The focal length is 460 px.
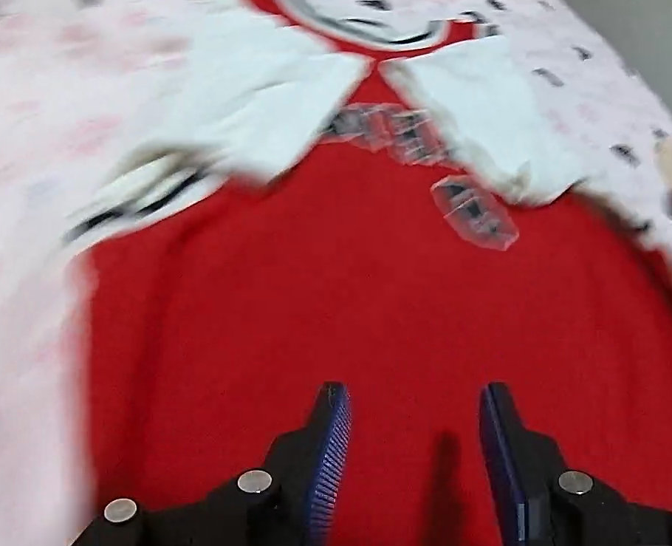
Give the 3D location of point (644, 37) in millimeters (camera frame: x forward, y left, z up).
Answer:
(1191, -1070, 873)

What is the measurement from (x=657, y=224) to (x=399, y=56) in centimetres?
24.7

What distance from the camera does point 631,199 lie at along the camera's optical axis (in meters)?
0.309

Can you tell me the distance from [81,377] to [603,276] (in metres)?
0.249

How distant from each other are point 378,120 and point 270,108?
63 mm

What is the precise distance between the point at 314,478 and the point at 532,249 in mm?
179

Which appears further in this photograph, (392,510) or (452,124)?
(452,124)

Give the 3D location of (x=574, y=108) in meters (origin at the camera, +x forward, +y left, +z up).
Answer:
(0.374, -0.226, 0.162)

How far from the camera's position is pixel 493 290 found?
0.189 metres

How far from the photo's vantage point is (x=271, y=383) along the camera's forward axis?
0.451 feet

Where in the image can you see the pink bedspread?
[1,76]

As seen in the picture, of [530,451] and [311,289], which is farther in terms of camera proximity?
[311,289]

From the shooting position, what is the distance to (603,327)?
0.659 ft

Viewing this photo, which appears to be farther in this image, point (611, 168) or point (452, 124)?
point (611, 168)

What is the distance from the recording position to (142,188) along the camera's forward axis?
0.531ft

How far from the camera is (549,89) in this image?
14.88 inches

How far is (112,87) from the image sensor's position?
0.661 feet

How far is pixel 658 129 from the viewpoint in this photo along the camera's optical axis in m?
0.439
